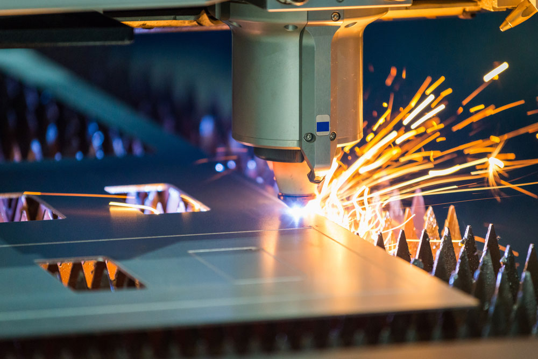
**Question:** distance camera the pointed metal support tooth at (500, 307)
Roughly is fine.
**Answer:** 35 inches

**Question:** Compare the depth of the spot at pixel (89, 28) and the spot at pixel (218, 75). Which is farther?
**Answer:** The spot at pixel (218, 75)

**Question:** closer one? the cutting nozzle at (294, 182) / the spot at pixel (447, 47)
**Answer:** The cutting nozzle at (294, 182)

